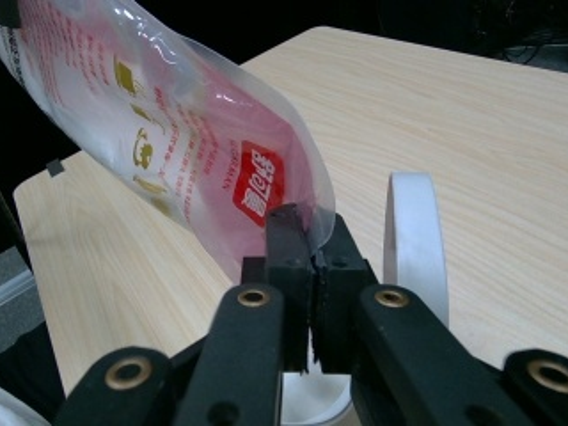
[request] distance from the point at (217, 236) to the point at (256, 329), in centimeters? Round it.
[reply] 10 cm
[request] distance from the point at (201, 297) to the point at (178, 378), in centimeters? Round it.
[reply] 28 cm
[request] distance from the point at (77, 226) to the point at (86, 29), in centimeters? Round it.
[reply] 36 cm
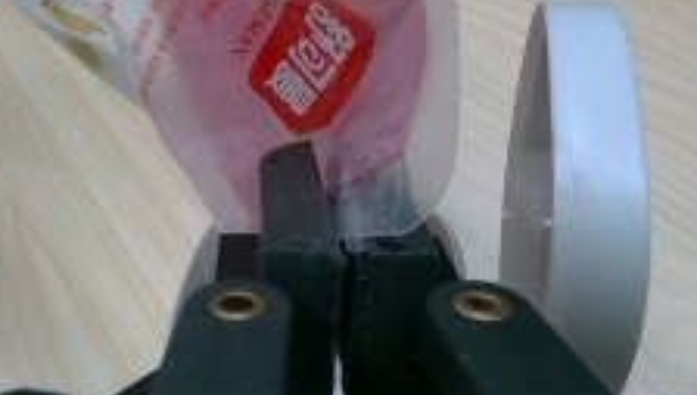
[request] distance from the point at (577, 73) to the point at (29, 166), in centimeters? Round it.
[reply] 34 cm
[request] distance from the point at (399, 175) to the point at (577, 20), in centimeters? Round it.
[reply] 4 cm
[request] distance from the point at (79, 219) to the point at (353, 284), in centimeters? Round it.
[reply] 29 cm
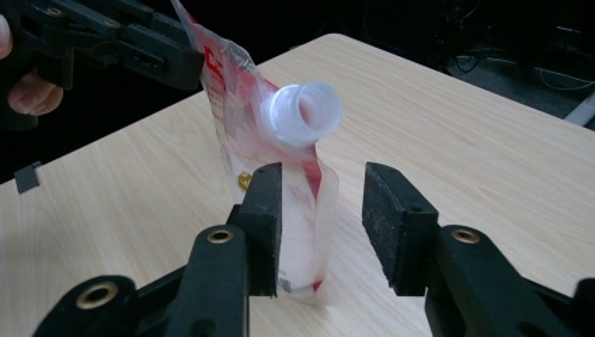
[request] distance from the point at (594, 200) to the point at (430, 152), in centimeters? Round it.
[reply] 15 cm
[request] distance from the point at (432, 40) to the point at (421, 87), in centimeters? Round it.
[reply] 120 cm
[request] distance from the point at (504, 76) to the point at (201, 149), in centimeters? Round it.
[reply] 166 cm
